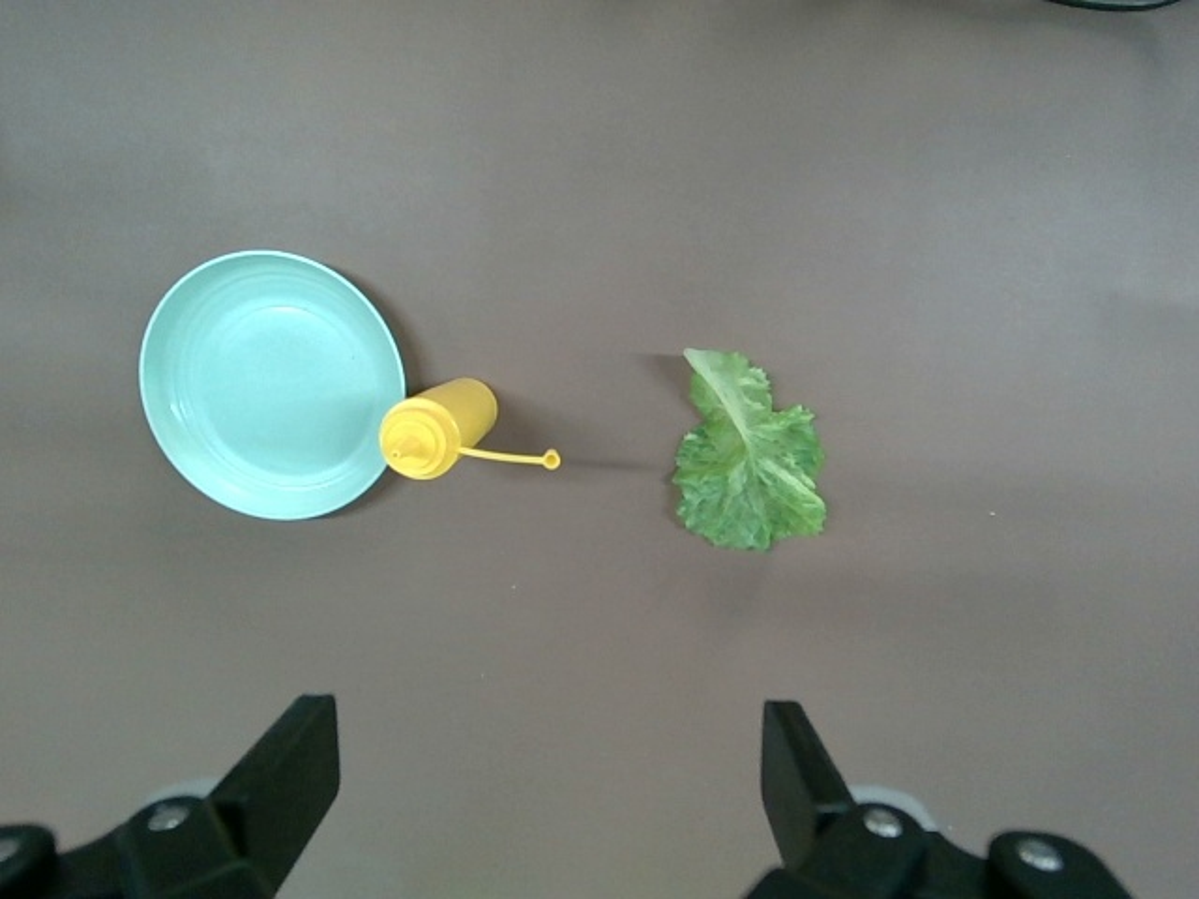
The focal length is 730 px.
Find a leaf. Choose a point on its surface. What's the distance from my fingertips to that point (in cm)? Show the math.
Where the fingertips would meet: pixel (556, 716), depth ~ 16.4 cm
Leaf: pixel (752, 463), depth ~ 53.7 cm
Ahead = object depth - fingertip depth = 53.7 - 16.4 = 37.3 cm
Right of the fingertips ~ 12.0 cm
Down from the fingertips ~ -5.2 cm
Distance = sqrt(ahead**2 + right**2 + down**2) = sqrt(37.3**2 + 12.0**2 + (-5.2)**2) = 39.5 cm
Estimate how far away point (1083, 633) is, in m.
0.577
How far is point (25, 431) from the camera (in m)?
0.569
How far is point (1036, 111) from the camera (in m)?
0.501
